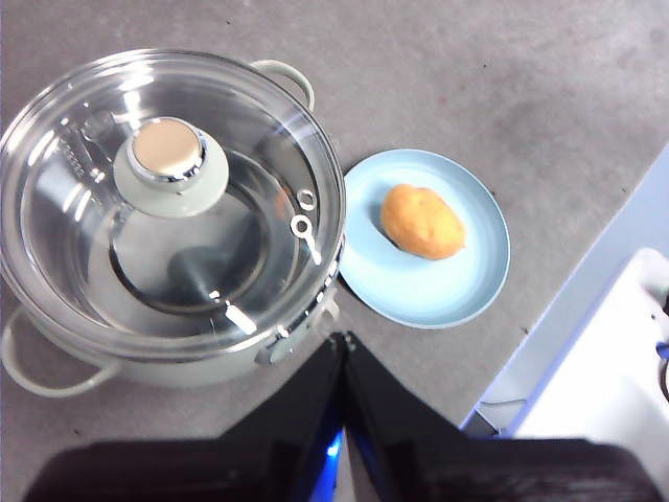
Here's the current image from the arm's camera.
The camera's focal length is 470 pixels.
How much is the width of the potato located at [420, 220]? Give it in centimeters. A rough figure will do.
around 6 centimeters
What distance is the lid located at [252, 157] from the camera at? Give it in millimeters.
around 444 millimeters
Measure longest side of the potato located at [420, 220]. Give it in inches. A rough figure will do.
around 4 inches
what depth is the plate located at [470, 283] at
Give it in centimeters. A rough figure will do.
around 50 centimeters
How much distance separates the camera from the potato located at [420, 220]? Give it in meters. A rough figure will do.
around 0.46 meters
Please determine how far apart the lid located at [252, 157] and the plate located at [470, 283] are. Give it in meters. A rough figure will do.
around 0.26 meters
